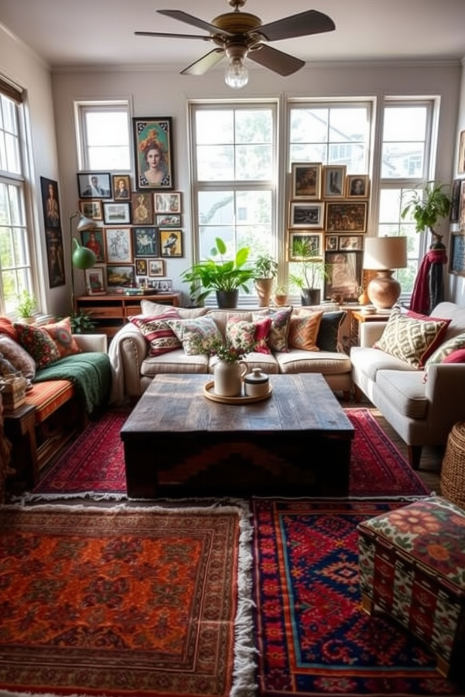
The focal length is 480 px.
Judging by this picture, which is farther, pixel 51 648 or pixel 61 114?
pixel 61 114

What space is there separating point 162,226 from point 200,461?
10.3 feet

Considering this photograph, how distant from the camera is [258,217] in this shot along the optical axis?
16.7 ft

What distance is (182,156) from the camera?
16.0ft

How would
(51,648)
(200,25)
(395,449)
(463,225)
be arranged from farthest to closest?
(463,225) > (395,449) > (200,25) > (51,648)

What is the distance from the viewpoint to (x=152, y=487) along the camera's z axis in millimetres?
2559

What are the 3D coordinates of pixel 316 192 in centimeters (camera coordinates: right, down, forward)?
(86, -160, 495)

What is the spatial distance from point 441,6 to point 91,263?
11.4ft

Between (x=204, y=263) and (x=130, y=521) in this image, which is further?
(x=204, y=263)

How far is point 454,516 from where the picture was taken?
1677mm

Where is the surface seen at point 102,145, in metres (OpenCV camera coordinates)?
(-1.34, -2.09, 4.98)

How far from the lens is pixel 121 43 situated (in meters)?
4.12

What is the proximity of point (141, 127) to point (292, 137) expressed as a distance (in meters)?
1.52

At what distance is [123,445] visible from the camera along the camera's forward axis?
129 inches

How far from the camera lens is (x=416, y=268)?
5.11 metres

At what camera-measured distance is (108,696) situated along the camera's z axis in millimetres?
1468

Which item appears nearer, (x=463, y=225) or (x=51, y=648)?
(x=51, y=648)

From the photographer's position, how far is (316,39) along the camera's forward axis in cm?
408

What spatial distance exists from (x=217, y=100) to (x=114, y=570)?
4.39 metres

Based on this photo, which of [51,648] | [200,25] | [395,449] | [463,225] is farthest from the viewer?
[463,225]

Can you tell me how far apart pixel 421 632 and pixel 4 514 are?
6.50ft

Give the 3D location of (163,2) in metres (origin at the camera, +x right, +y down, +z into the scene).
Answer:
(-0.48, -2.41, 3.35)

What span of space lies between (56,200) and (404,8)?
3421mm
